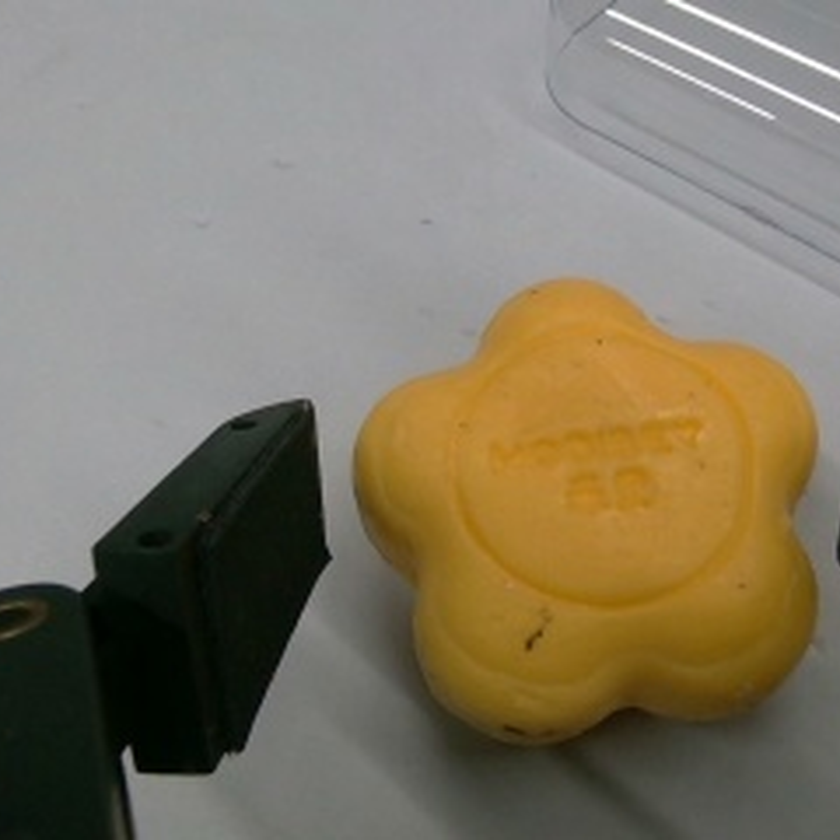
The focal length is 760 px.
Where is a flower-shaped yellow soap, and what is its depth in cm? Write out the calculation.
Pixel: (582, 470)
Edges: (373, 536), (806, 475)
Span in pixels = sqrt((806 - 373)^2 + (536 - 475)^2) = 437 px
Actual span ≈ 5.7 cm
Distance from the camera = focal length * actual span / span in pixels = 760 * 5.7 / 437 = 9.9 cm
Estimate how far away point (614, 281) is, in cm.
15.1
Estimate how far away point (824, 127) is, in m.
0.17
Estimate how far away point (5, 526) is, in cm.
12.7
